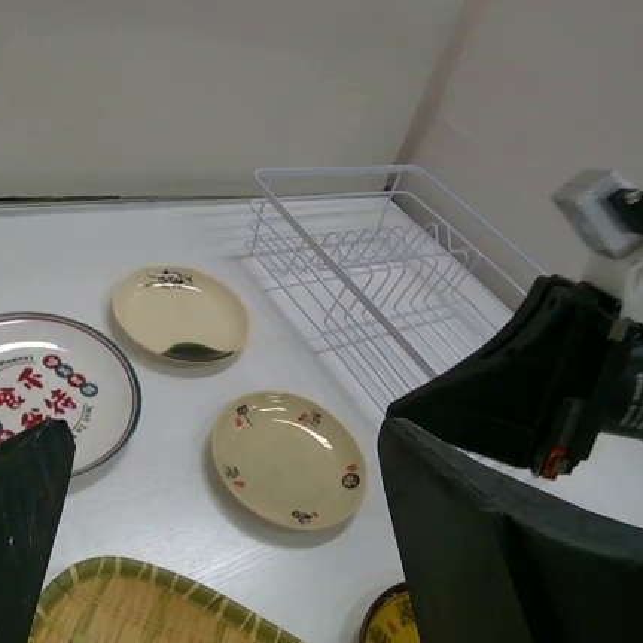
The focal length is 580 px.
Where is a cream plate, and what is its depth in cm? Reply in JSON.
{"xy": [289, 460], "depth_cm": 55.2}
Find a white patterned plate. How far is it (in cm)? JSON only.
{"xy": [14, 371], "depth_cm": 52.7}
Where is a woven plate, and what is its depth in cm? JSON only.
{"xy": [130, 636], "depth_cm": 39.3}
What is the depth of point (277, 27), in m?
0.732
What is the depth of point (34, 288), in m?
0.608
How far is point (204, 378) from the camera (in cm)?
59.4
